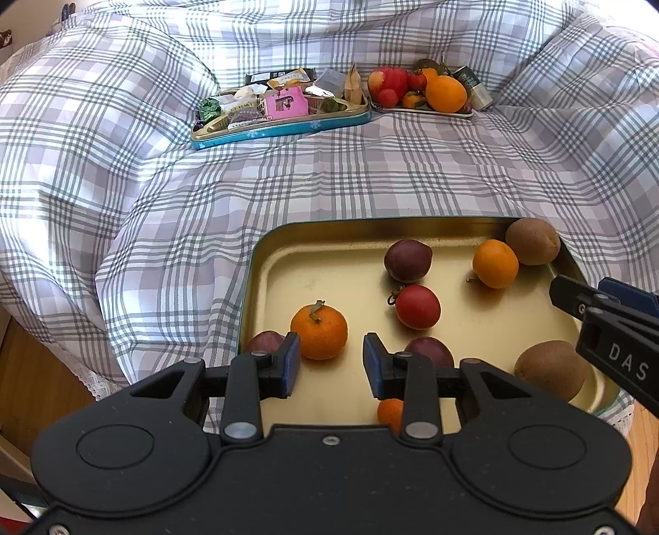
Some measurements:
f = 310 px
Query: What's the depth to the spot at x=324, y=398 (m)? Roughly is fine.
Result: 0.21 m
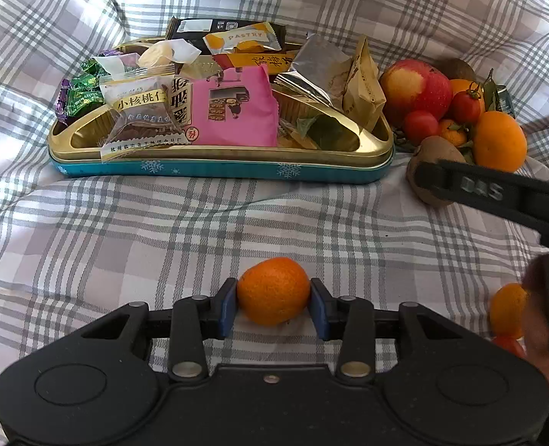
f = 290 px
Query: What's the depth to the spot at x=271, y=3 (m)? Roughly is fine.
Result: 0.27 m
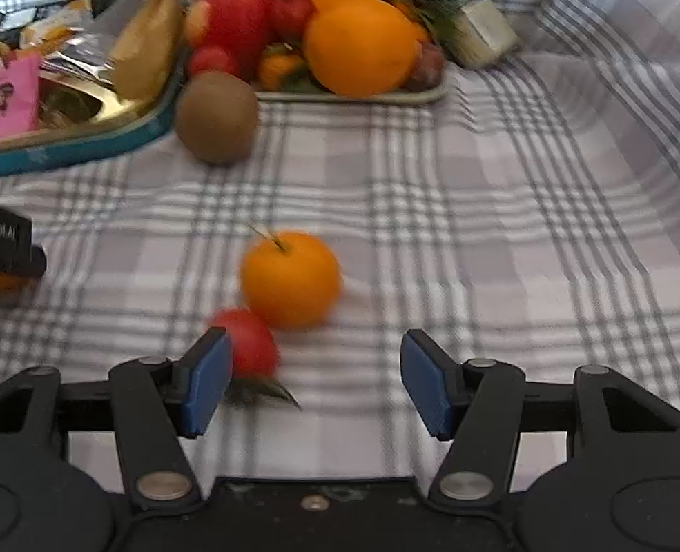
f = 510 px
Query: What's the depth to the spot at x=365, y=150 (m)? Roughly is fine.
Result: 0.31 m
